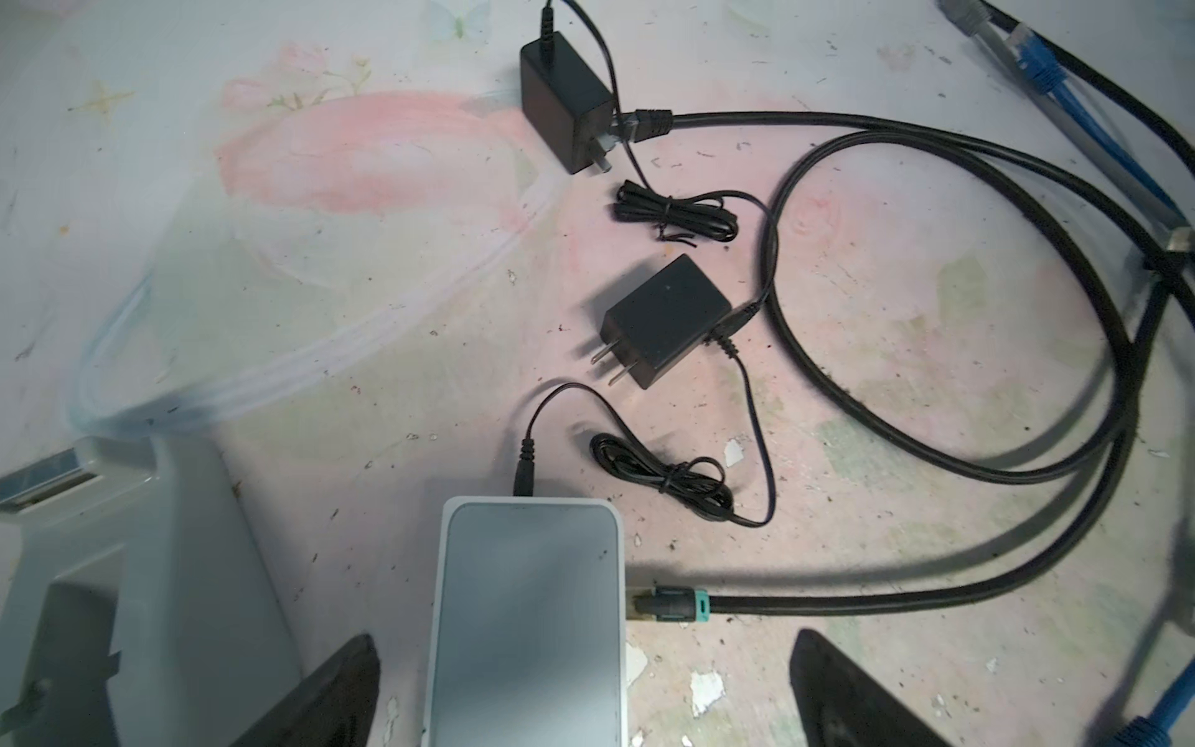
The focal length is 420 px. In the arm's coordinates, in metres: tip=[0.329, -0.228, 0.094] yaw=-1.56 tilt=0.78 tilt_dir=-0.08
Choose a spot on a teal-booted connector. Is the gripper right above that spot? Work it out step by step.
Teal-booted connector: pixel (673, 604)
Where the gripper would land: (561, 615)
Gap right in the image: about 0.043 m
Gap up in the image: about 0.002 m
Image right, in the arm's axes = (cos(yaw), sin(yaw)) = (cos(-1.56), sin(-1.56)) = (0.011, -1.000)
Image up, in the arm's axes = (-sin(yaw), cos(yaw)) = (1.000, 0.011)
Move = gap right * image right + gap up * image up = 0.043 * (0.011, -1.000) + 0.002 * (1.000, 0.011) = (0.002, -0.043) m
Target = tip + move = (0.329, -0.228) + (0.002, -0.043) = (0.331, -0.271) m
Length of the move = sqrt(0.002^2 + (-0.043)^2) = 0.043 m
Lined up (within 0.02 m)? 0.043 >= 0.02, so no
